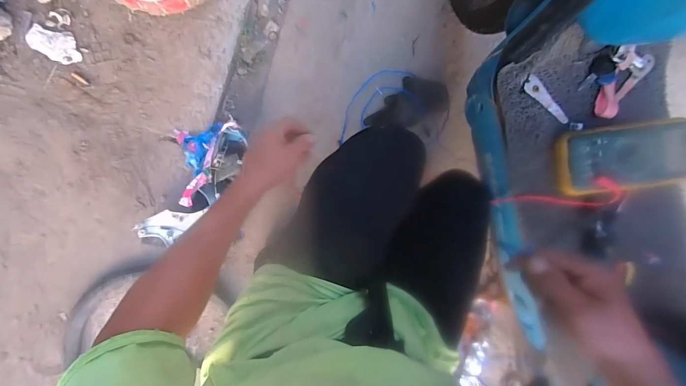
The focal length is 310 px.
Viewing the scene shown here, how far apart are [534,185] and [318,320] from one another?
0.404m

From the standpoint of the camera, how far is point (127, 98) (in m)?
0.724

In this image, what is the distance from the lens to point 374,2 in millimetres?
760

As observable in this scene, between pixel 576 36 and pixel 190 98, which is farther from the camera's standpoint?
pixel 190 98

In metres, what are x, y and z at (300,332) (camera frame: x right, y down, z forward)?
(-0.057, 0.188, 0.414)

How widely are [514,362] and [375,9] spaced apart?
3.437ft

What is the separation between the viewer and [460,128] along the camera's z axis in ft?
2.502

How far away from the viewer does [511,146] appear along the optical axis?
0.494 metres

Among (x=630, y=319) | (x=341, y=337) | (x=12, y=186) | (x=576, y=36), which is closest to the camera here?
(x=630, y=319)

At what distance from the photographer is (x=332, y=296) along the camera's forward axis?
457mm

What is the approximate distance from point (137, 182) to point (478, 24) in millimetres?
877

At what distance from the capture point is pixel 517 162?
49.7 cm

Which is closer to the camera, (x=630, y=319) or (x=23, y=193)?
(x=630, y=319)

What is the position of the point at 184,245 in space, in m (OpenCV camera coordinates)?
(-0.188, 0.063, 0.363)

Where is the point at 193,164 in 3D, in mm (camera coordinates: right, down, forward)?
(-365, -70, 746)

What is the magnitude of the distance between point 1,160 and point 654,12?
1221 mm

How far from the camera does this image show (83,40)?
69.9 cm

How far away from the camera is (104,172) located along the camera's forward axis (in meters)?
0.745

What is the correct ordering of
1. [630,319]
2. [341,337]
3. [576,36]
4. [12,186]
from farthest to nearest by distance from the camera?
[12,186], [576,36], [341,337], [630,319]

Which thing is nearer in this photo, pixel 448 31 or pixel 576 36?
pixel 576 36

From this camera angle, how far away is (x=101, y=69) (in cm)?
71.0

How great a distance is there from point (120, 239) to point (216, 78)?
459mm

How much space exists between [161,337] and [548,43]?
60.0cm
